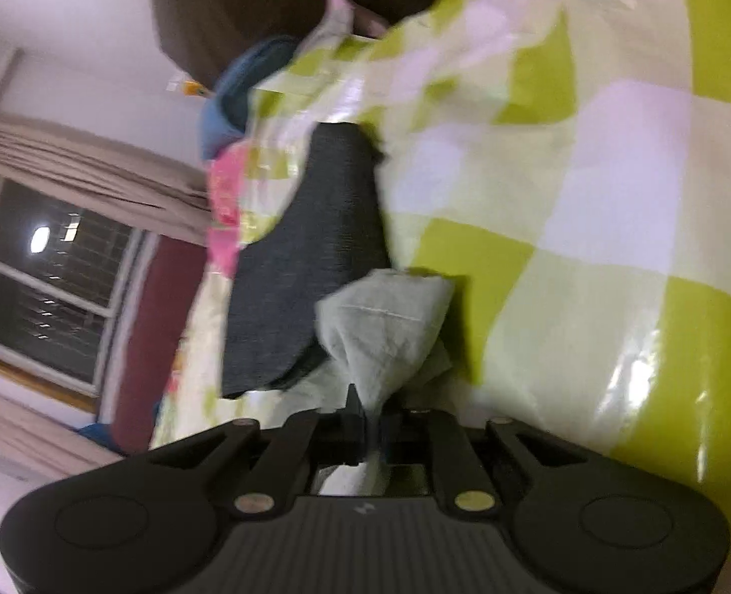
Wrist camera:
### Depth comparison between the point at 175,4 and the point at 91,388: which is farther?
the point at 91,388

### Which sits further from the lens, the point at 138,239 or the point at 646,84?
the point at 138,239

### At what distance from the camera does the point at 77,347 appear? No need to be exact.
2.1m

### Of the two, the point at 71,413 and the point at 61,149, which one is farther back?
the point at 71,413

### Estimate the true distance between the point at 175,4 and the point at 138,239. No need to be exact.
1.7m

